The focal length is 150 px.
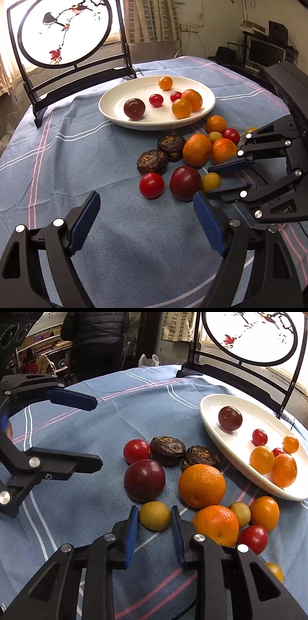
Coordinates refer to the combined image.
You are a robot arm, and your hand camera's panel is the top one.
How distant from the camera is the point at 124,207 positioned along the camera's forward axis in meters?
0.164

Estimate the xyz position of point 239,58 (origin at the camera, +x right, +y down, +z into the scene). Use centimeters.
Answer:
(97.1, -105.4, 115.3)

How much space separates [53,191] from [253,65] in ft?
6.008

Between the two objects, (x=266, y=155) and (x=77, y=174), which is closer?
(x=266, y=155)

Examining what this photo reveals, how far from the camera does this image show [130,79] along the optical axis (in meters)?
0.453

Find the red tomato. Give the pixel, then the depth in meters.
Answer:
(151,185), 0.161 meters

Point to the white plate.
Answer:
(113, 114)

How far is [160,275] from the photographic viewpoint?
106mm

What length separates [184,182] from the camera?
15.3cm

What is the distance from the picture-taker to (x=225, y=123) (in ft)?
0.756

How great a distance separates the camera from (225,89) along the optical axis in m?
0.389

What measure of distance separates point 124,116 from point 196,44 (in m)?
1.292

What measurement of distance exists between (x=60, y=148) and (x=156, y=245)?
23.3cm

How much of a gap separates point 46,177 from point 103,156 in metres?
0.113

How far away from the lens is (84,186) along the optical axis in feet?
0.614

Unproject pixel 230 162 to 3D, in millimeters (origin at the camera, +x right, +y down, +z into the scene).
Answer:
(90, 10, 155)

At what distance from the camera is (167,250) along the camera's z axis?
0.127 m

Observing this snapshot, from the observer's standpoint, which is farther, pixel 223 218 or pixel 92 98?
pixel 92 98

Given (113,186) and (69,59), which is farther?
(69,59)
